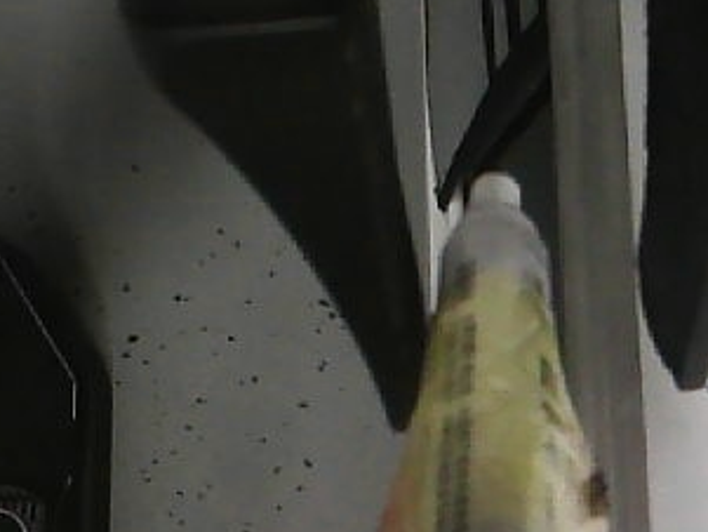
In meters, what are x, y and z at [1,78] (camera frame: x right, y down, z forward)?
(-0.333, -0.177, 1.174)

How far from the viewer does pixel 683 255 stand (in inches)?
5.62

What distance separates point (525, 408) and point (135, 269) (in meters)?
1.036

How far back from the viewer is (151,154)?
116.8 cm

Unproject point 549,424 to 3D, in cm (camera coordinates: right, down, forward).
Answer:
(2.2, 1.8, 12.6)

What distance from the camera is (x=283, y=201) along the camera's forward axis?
0.415 ft

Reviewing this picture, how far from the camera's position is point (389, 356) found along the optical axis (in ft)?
0.476

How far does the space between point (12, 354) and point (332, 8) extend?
2.987ft

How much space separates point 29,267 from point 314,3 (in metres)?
0.987

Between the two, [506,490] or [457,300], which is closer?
[506,490]

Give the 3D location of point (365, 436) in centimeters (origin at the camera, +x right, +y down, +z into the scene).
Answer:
(1.1, 16.4, 110.8)

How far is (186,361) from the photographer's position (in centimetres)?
111.7

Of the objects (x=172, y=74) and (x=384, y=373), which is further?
(x=384, y=373)

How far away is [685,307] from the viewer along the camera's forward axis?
0.145 meters

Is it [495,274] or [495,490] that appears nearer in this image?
[495,490]

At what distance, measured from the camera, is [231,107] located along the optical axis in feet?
0.380

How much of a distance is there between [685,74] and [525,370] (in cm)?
4.0

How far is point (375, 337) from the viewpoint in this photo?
14.3 cm

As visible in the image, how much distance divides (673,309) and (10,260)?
92.0 centimetres

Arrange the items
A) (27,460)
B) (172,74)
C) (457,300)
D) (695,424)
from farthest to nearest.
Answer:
(27,460), (695,424), (457,300), (172,74)

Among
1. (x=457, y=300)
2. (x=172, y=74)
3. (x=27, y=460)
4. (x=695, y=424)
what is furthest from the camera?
(x=27, y=460)

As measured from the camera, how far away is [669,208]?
147 mm

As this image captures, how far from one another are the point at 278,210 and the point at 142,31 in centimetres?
2.6
